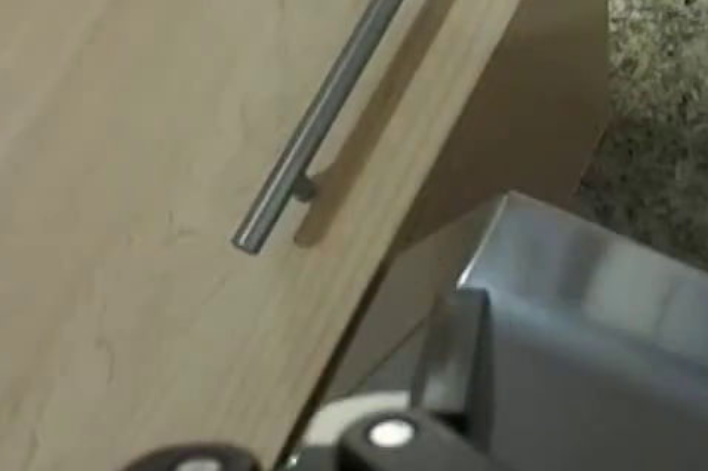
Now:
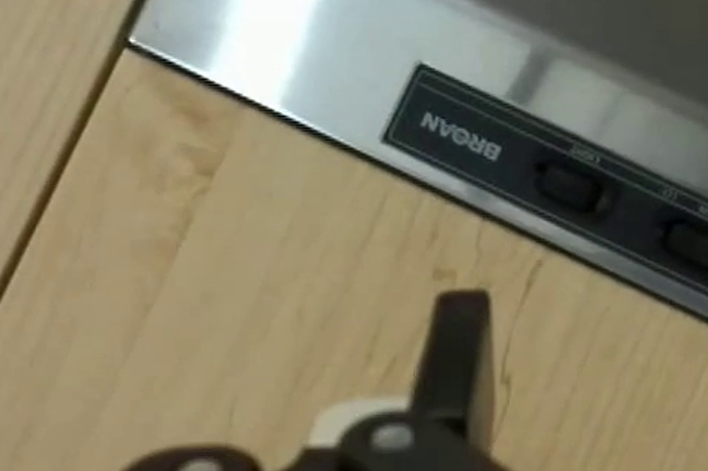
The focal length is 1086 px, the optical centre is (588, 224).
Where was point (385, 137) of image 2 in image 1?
out of view
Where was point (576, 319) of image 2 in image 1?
out of view
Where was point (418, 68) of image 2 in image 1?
out of view
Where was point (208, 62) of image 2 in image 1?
out of view
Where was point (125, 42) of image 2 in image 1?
out of view
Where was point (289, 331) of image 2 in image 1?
out of view
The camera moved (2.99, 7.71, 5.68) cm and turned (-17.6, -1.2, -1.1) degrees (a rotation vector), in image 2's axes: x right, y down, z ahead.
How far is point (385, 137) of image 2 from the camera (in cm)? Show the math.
In image 1: out of view, so can't triangulate
Estimated depth ≈ 37.0 cm
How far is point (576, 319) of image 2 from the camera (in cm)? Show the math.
In image 1: out of view, so can't triangulate
Estimated depth ≈ 36.8 cm
